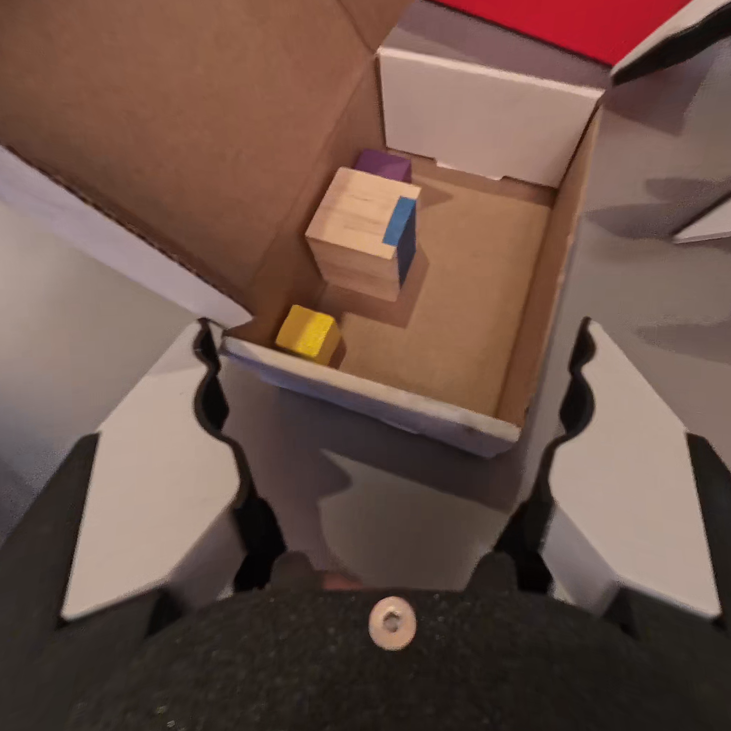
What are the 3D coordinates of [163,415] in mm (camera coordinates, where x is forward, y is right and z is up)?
(92, -44, -11)

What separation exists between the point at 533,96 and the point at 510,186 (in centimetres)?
5.1

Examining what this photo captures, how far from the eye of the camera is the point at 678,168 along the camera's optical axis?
198 millimetres

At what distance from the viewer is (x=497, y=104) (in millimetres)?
169

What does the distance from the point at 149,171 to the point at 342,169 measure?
83mm

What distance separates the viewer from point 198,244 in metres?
0.13

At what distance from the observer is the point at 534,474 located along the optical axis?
162 mm

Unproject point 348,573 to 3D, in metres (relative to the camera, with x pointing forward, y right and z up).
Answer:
(0.160, -0.006, -0.083)

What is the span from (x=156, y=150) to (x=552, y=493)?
13.2 centimetres

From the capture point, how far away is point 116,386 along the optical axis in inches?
7.83

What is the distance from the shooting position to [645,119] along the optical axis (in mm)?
211

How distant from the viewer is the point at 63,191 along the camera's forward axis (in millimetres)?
79

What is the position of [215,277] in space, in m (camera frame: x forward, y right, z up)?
(0.133, -0.048, 0.030)

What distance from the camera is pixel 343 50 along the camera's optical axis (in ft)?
0.51

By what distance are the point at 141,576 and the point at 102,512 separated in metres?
0.02

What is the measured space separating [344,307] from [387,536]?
0.348 ft

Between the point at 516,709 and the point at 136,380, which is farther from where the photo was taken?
the point at 136,380

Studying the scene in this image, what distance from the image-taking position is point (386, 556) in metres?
0.16

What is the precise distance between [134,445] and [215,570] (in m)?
0.03

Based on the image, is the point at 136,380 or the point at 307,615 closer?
the point at 307,615
